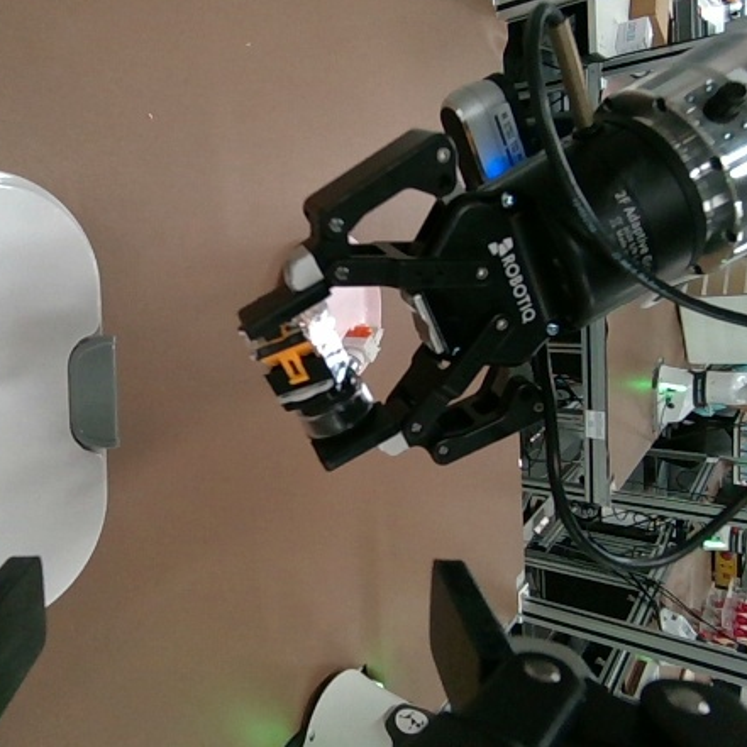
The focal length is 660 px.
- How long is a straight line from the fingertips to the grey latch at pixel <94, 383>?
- 22.4cm
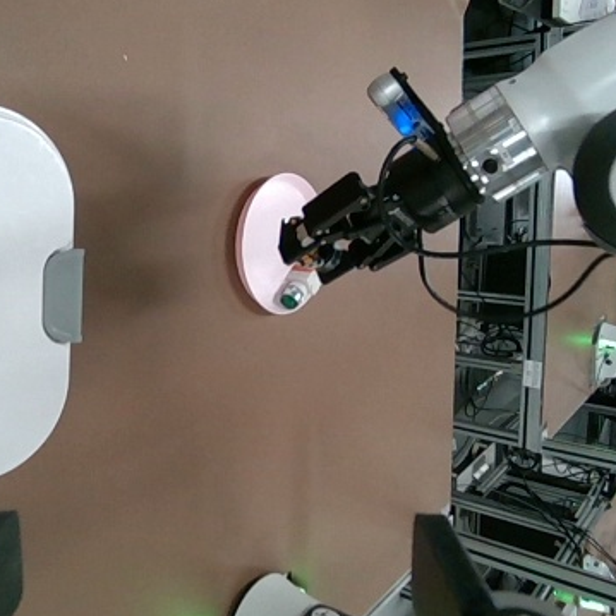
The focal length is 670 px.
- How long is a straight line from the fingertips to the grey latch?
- 31.5cm
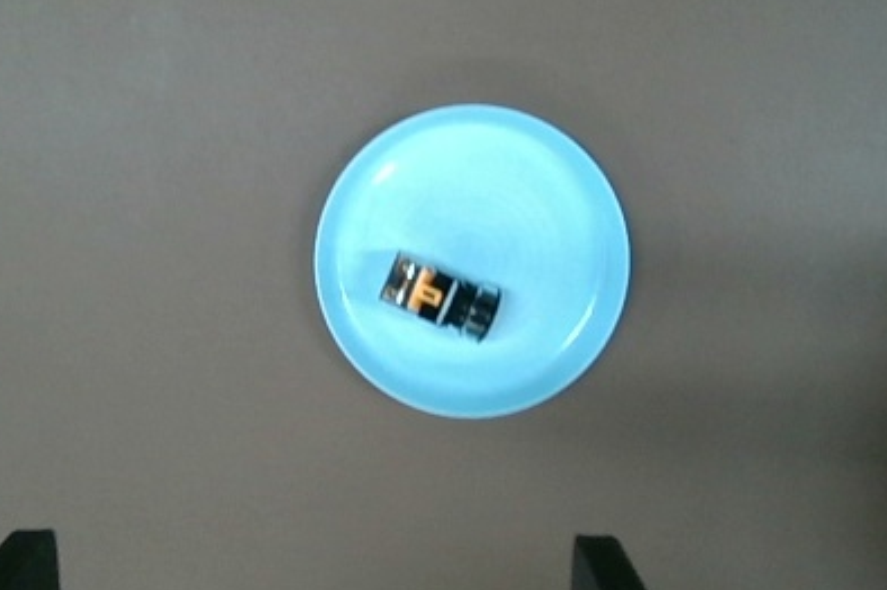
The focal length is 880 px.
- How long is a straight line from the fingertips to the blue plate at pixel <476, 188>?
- 38.7cm
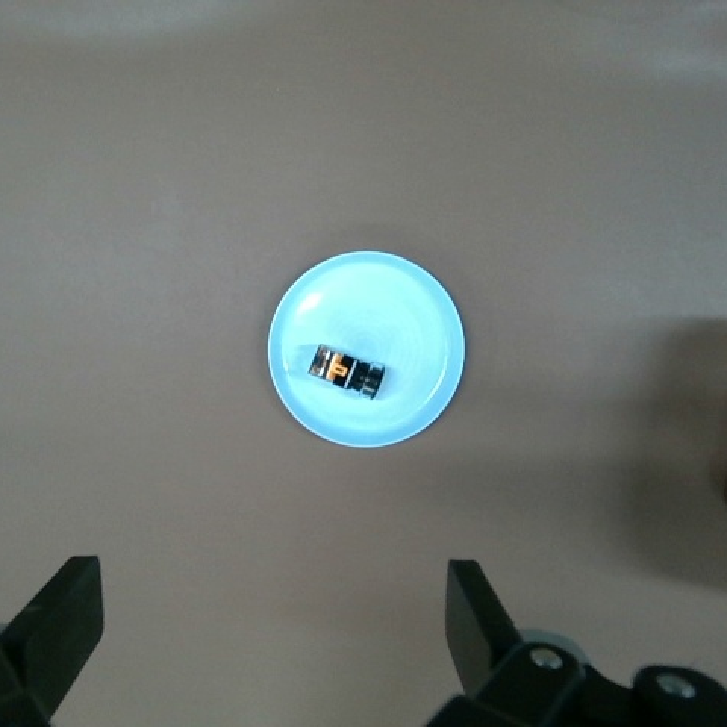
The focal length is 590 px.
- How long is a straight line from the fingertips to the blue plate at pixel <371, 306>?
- 43.1cm
